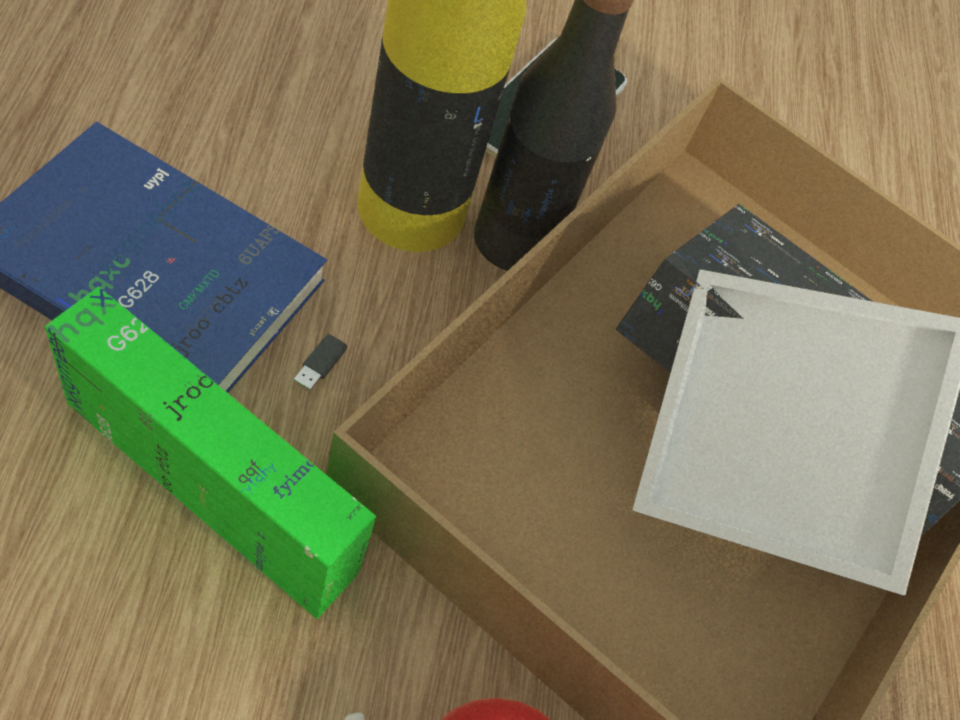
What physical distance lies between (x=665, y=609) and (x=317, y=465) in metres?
0.221

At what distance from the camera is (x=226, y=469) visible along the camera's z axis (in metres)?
0.513

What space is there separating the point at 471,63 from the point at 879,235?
1.126ft

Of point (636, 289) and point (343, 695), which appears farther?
point (636, 289)

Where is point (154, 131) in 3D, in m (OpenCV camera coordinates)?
(-0.224, -0.157, 0.718)

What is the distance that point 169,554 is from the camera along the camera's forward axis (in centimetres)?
57.2

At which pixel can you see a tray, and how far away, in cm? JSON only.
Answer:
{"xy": [805, 426], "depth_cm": 55.7}

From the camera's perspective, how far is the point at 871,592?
25.27 inches

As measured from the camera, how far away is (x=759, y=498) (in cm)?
56.1

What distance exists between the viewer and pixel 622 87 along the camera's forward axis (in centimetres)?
82.2

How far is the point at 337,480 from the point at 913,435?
30.7 centimetres

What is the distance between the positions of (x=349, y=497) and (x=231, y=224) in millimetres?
231

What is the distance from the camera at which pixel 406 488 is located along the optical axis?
53.8 centimetres

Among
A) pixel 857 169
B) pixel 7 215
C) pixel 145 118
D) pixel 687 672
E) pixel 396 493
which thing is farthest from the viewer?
pixel 857 169

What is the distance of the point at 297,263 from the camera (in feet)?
2.156

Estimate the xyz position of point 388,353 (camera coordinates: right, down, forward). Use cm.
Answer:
(-5.8, -0.4, 66.5)

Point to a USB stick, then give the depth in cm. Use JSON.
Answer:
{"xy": [320, 362], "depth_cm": 64.3}

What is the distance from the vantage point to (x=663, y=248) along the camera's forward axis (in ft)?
2.462

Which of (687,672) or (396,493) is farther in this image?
(687,672)
